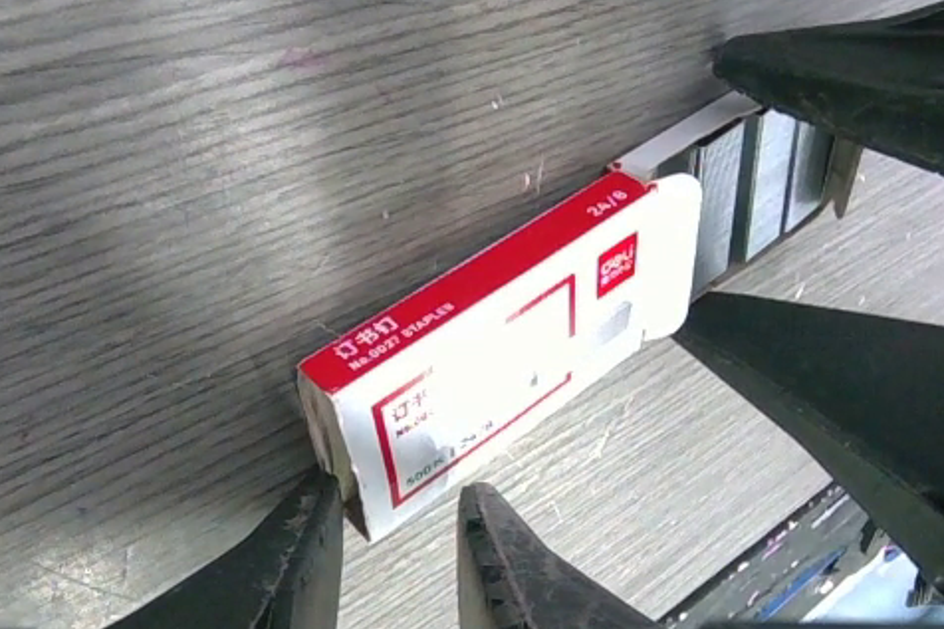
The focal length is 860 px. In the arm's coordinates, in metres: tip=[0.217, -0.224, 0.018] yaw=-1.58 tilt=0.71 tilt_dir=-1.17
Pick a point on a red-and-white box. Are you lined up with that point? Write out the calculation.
Red-and-white box: at (443, 377)
Going straight down, the gripper lands at: (389, 495)
Error right in the picture ≈ 0.007 m
Error up in the picture ≈ 0.024 m
Picture right, in the arm's axes = (cos(yaw), sin(yaw)) = (cos(-1.58), sin(-1.58)) = (-0.009, -1.000)
Picture up, in the arm's axes = (-sin(yaw), cos(yaw)) = (1.000, -0.009)
Move = error right × picture right + error up × picture up = 0.007 × (-0.009, -1.000) + 0.024 × (1.000, -0.009) = (0.024, -0.007) m
Goal = tip + move = (0.217, -0.224) + (0.024, -0.007) = (0.241, -0.231) m
Length of the move = √(0.024² + (-0.007)²) = 0.025 m
Lined up (within 0.02 m)? 0.025 ≥ 0.02, so no
